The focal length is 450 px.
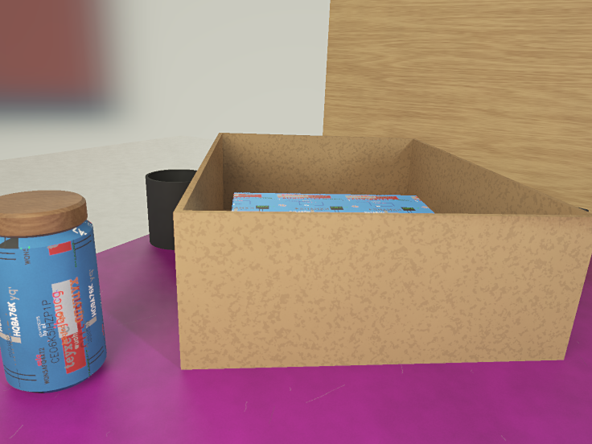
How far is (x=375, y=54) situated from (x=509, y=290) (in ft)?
2.326

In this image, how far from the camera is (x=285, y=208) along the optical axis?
0.367 metres

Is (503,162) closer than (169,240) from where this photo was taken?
No

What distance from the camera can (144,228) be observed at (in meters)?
2.699

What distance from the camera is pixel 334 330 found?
33.3cm

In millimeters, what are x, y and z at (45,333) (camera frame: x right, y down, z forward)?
(-156, 70, 285)

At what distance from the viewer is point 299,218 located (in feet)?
0.994

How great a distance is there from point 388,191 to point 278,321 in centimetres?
44.0

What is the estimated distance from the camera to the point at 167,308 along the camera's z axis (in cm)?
41.5

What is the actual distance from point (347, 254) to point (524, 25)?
27.54 inches

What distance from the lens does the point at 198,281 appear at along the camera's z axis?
0.311 metres

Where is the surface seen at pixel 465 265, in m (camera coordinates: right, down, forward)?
(0.122, 0.032, 0.325)

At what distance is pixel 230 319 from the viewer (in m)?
0.322

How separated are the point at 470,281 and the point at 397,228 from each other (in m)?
0.072

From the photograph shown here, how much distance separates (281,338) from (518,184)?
0.261m

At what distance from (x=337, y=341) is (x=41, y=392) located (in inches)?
7.95

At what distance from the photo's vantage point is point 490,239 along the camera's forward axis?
12.60 inches

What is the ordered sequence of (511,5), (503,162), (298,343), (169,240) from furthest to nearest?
1. (503,162)
2. (511,5)
3. (169,240)
4. (298,343)

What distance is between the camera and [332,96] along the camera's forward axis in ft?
3.257

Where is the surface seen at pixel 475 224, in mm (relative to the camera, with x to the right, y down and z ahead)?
(126, 2, 316)

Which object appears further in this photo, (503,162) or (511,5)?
(503,162)

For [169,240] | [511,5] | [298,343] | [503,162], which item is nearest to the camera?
[298,343]
